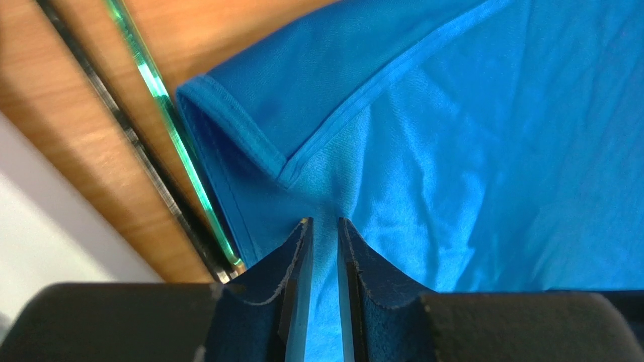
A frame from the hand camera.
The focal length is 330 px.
Input: Estimate, in the real 3D scene, the distance from the utensils at (173, 119) to point (565, 83). Tell me briefly.
Output: The straight-line distance between the utensils at (173, 119) and point (565, 83) is 8.8 inches.
Input: Estimate, in the real 3D scene, the distance from point (32, 229) to point (496, 74). Tell me briefly.
Output: The straight-line distance between point (32, 229) and point (496, 74) is 8.4 inches.
Input: Estimate, in the real 3D scene, the distance from point (509, 215) to point (34, 19). Tell me briefly.
Output: The straight-line distance between point (509, 215) and point (34, 19) is 9.9 inches.
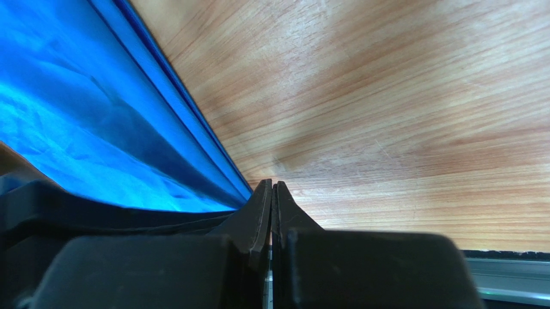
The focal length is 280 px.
Input: Estimate, in the real 3D scene, the distance from the wooden table at (400, 116) to point (464, 26). Tell me briefly.
Output: The straight-line distance between the wooden table at (400, 116) and point (464, 26) is 1.4 inches.
Input: Estimate, in the real 3D scene, the distance from point (427, 218) to point (375, 127). Tell me briefly.
Output: The straight-line distance between point (427, 218) and point (375, 127) is 2.4 inches.
Input: Estimate, in the real 3D scene, the distance from point (38, 187) to point (38, 88). Tell me briefly.
Output: The straight-line distance between point (38, 187) and point (38, 88) is 4.3 inches.
